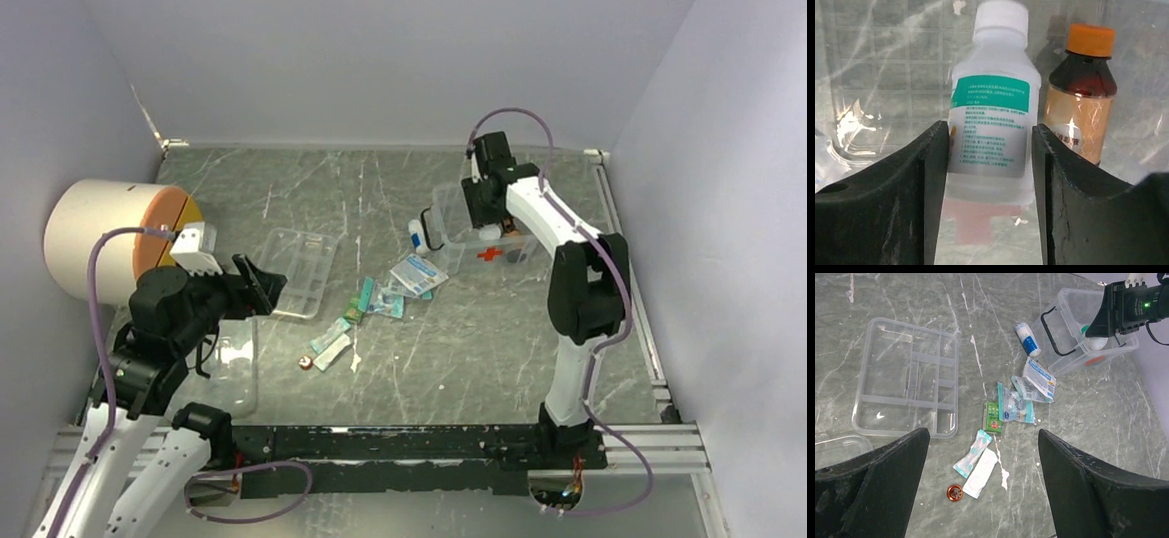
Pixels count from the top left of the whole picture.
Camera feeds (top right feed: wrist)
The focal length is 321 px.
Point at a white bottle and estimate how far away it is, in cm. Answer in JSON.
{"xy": [992, 99], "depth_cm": 15.0}
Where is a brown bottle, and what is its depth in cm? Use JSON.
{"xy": [1083, 103], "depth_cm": 19.9}
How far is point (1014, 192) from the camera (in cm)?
14.6
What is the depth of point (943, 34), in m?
0.21
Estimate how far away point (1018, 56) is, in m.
0.16
